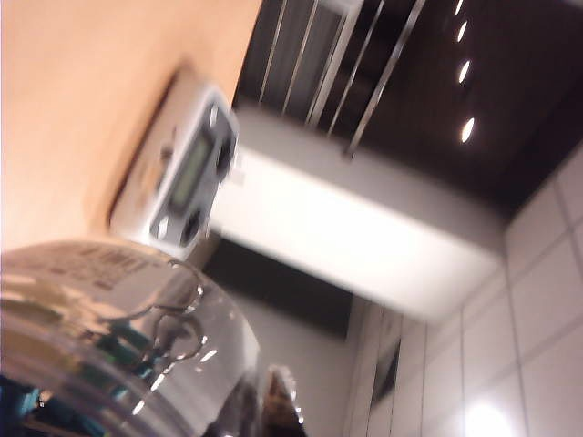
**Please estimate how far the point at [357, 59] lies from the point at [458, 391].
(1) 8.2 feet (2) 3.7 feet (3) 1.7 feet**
1

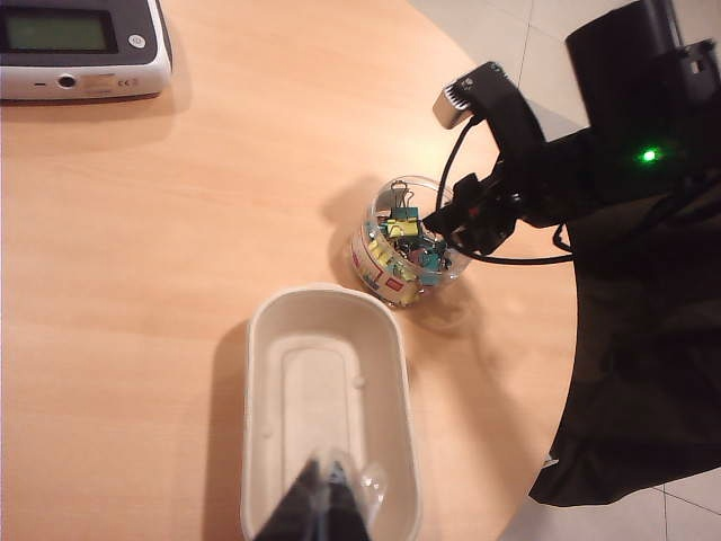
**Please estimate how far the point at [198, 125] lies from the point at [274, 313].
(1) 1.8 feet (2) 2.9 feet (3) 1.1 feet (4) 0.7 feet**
4

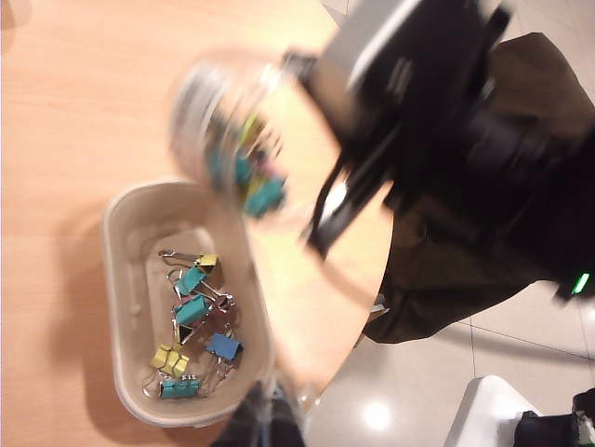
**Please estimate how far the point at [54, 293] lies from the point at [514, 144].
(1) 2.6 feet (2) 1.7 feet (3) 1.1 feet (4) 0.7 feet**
3

